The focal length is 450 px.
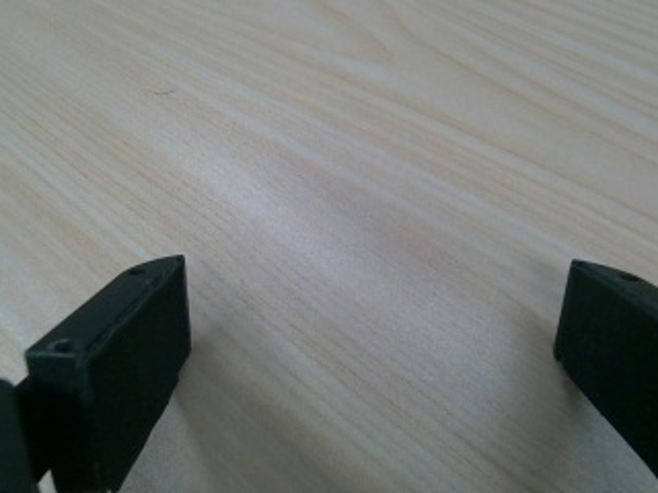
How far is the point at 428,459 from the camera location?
3.60 inches

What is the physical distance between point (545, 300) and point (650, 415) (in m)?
0.044

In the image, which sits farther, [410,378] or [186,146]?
[186,146]

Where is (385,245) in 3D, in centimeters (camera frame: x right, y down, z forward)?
(1.5, 0.0, 11.5)

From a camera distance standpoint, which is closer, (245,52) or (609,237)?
(609,237)

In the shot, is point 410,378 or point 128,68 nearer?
point 410,378

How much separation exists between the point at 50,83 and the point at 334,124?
9.4 centimetres

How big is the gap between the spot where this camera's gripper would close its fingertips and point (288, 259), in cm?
1.9

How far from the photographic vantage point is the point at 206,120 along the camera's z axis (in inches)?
5.33

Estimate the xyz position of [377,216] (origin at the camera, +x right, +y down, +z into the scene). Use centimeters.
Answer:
(1.3, -0.8, 11.9)

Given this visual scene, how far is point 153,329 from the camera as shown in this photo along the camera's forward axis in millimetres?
67

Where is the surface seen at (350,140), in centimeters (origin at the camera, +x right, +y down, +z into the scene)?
(0.6, -3.1, 13.2)

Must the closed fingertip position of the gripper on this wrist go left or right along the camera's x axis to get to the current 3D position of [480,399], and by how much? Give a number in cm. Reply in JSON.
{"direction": "right", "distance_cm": 2.4}

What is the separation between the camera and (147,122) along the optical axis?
0.135 meters

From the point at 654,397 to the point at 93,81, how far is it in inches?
6.51

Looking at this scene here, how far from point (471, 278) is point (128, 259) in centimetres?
8.6

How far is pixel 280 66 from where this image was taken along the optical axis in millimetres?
147

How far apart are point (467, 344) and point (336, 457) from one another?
0.127 ft

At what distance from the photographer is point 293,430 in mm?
94

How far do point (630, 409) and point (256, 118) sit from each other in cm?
11.6

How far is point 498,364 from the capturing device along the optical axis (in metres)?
0.101

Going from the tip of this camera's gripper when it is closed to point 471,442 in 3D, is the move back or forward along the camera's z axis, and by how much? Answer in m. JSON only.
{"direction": "back", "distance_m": 0.020}

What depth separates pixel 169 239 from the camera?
116 mm

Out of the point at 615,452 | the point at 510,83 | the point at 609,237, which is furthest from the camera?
the point at 510,83

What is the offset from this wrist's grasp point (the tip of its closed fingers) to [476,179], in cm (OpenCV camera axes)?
(3.2, -2.5, 1.3)

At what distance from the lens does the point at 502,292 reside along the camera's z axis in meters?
0.109

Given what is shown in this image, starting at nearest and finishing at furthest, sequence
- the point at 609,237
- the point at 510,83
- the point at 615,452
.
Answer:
the point at 615,452
the point at 609,237
the point at 510,83
